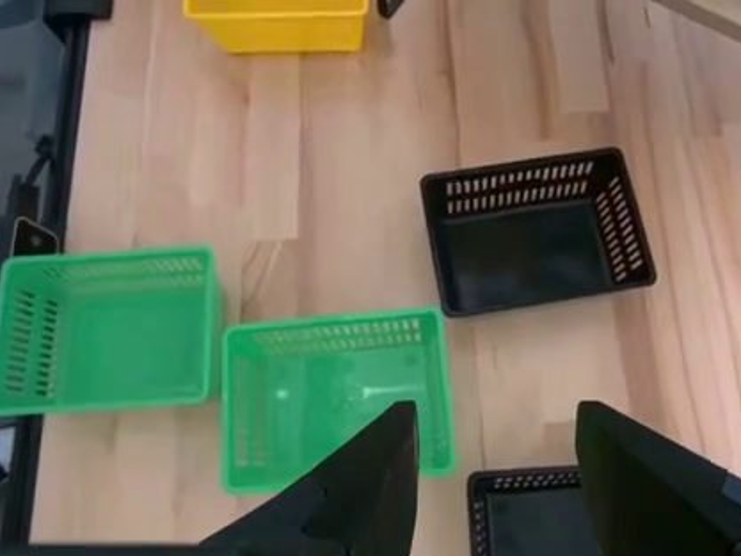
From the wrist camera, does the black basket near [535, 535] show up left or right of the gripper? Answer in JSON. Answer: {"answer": "right"}
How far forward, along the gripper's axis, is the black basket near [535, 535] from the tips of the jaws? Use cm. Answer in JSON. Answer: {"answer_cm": 23.5}
